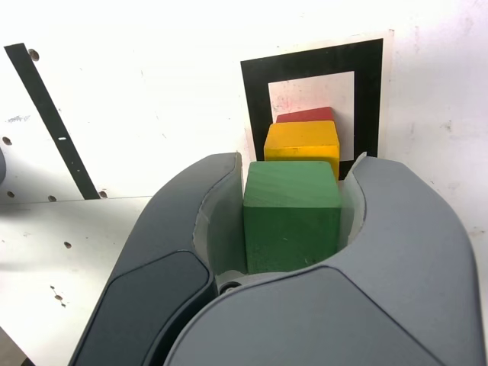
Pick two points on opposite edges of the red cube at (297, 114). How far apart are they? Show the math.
Physical span ≈ 4.2 cm
Endpoints: (277, 115), (334, 113)
Apparent span = √((334 − 277)² + (115 − 113)²) = 57 px
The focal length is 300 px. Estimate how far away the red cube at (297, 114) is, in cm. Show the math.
Depth = focal length × physical span ÷ apparent span = 300 × 4.2 ÷ 57 = 22.1 cm
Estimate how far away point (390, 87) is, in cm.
21.0
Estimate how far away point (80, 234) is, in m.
0.341
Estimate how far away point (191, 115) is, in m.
0.245
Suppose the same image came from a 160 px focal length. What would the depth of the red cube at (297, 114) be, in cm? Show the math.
Depth = focal length × physical span ÷ apparent span = 160 × 4.2 ÷ 57 = 11.8 cm
